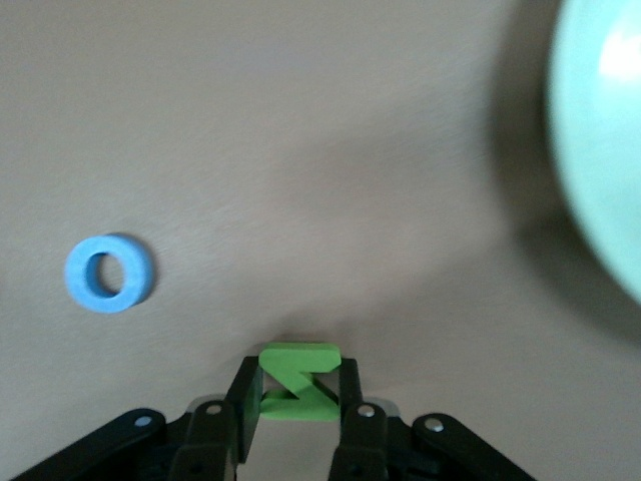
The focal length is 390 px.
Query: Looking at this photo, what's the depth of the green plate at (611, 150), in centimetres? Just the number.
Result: 14.3
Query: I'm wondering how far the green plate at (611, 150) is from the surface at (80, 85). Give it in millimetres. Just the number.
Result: 206
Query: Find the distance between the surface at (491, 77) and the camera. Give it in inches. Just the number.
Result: 5.9
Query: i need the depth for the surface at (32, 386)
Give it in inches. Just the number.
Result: 6.6
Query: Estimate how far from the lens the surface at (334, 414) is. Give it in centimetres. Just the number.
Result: 15.3
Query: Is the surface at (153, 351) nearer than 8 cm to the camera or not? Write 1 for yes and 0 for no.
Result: 0
